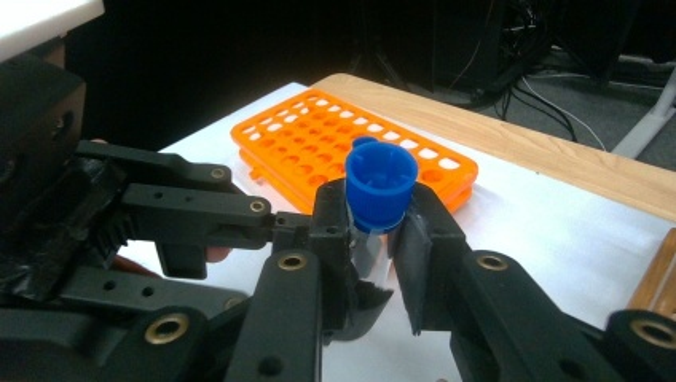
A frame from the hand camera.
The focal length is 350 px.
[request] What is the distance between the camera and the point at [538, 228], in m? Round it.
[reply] 0.28 metres
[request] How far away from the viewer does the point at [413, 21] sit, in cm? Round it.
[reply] 141 centimetres
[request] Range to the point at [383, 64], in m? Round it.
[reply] 1.52 metres
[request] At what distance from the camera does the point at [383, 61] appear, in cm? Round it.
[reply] 151 centimetres
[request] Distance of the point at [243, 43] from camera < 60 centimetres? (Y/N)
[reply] N
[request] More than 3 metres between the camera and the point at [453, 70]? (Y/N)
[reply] N
